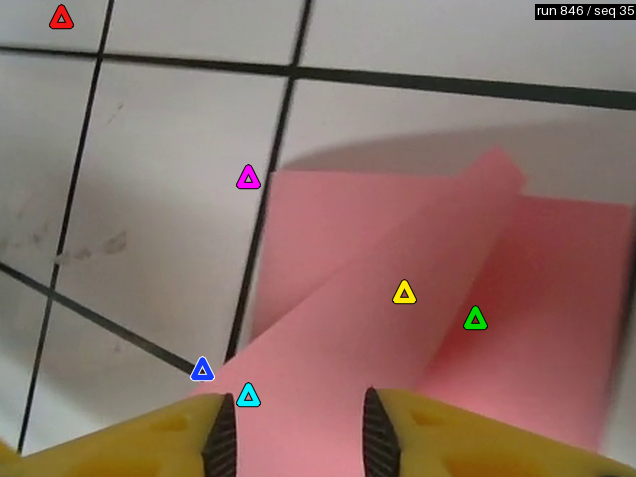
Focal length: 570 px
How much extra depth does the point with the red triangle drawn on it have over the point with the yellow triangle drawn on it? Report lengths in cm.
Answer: approx. 9.5 cm
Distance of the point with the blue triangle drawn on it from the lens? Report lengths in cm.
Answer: approx. 18.7 cm
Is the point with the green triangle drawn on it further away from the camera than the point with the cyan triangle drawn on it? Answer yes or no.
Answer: no
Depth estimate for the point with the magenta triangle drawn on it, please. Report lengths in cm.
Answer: approx. 18.0 cm
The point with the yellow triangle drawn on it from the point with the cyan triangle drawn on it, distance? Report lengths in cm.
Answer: approx. 5.5 cm
